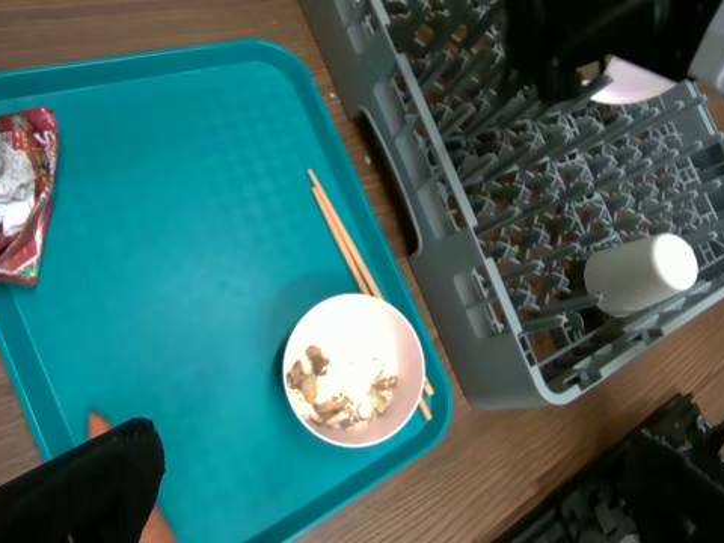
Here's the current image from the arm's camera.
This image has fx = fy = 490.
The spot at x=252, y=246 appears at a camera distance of 0.43 metres.
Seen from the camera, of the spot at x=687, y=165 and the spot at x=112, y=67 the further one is the spot at x=687, y=165.
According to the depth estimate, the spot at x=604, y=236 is 0.56 metres from the camera.
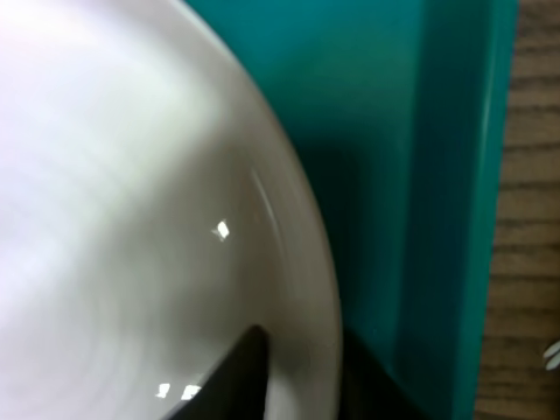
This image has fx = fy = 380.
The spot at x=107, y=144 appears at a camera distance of 0.10 metres.
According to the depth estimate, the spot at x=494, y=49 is 0.07 metres from the camera.
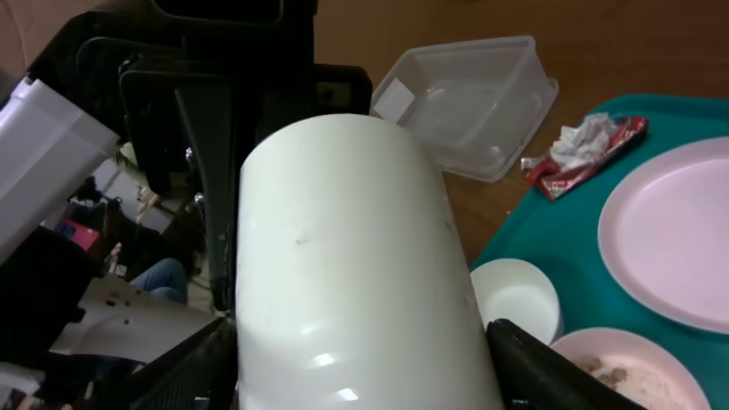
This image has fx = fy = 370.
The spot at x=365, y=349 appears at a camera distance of 0.07 metres.
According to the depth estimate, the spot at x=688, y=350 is 0.30 metres from the camera.
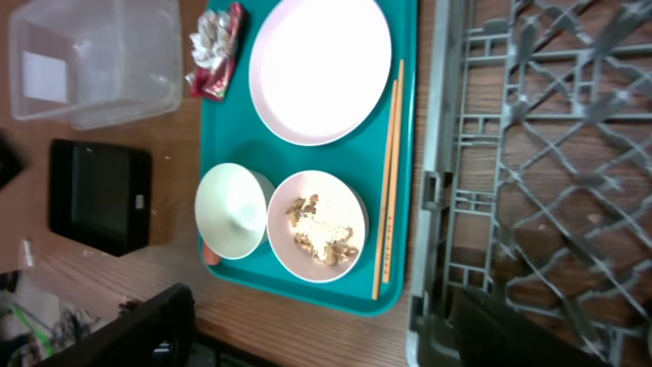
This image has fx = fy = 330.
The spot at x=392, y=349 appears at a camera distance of 0.37 metres.
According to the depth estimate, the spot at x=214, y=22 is 0.43 metres from the camera.
